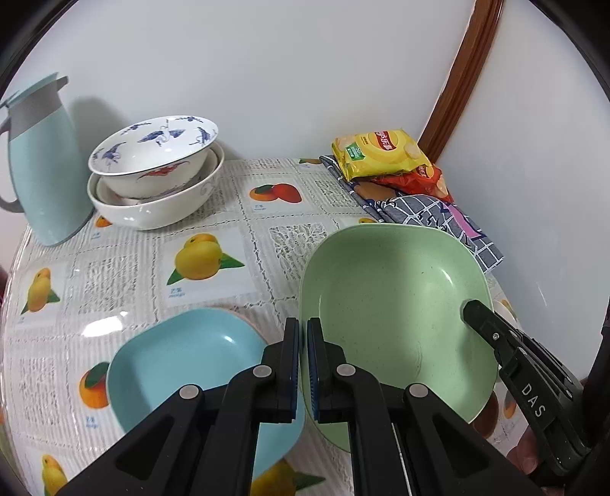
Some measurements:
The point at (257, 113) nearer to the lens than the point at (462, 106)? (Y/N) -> Y
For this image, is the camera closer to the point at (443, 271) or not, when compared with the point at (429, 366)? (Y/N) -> N
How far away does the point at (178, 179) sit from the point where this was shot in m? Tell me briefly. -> Maybe 0.224 meters.
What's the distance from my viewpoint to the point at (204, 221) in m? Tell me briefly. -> 0.285 meters, roughly.
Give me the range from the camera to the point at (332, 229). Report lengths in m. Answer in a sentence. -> It's roughly 0.325 meters from the lens.
